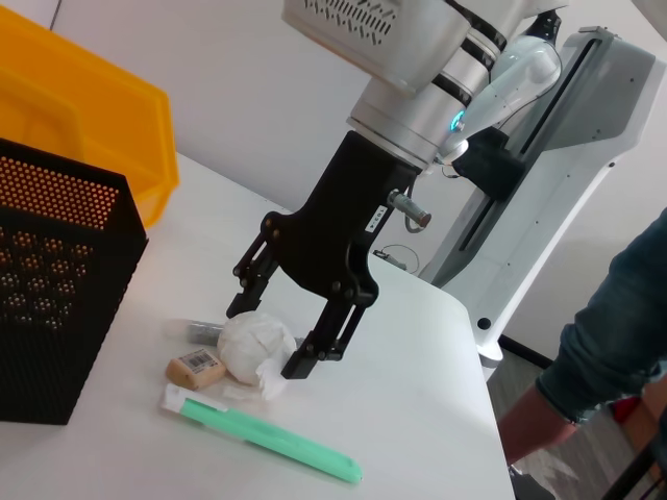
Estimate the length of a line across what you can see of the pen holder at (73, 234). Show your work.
Physical size ≈ 12.2 cm
Opposite edges: (73, 160), (73, 408)
Size in pixels = 408 − 160 = 248 px
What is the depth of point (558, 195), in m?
1.941
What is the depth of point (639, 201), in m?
2.670
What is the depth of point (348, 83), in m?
0.768
